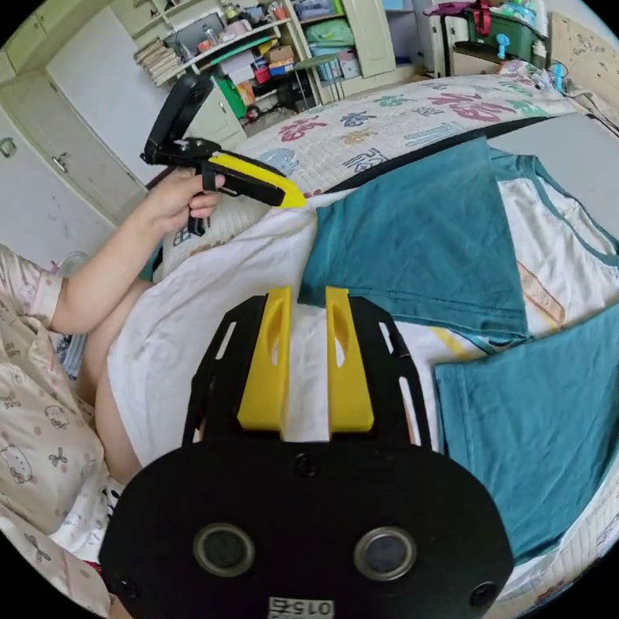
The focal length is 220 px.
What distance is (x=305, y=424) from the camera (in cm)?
21.6

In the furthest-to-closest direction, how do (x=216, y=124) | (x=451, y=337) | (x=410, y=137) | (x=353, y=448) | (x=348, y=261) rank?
(x=216, y=124)
(x=410, y=137)
(x=348, y=261)
(x=451, y=337)
(x=353, y=448)

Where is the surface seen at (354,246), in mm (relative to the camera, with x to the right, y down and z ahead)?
(55, -77, 263)

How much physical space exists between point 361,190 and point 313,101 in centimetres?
273.5

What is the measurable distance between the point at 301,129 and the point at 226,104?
228.7 cm

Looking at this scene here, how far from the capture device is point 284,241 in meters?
0.325

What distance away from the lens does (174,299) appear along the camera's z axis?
0.345 metres

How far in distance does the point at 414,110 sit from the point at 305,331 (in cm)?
66.8

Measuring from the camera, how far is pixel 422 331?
21.4 centimetres

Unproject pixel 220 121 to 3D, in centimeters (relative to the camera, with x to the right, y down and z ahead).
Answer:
(-103.2, -212.6, 186.6)

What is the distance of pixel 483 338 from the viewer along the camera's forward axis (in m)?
0.187

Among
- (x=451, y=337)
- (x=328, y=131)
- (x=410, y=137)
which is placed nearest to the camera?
(x=451, y=337)

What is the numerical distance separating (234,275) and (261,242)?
0.068 m

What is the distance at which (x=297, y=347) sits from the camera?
0.827ft

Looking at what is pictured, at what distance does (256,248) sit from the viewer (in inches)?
13.34

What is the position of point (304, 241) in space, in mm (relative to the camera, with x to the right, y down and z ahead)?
(-8, -99, 313)

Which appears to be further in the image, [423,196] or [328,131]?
[328,131]

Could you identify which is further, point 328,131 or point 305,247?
point 328,131

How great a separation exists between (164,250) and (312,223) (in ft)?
1.267

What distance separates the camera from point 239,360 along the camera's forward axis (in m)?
0.079

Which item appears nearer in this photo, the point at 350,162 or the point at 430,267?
the point at 430,267

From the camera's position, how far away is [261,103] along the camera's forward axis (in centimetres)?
213.7

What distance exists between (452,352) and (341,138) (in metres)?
0.519
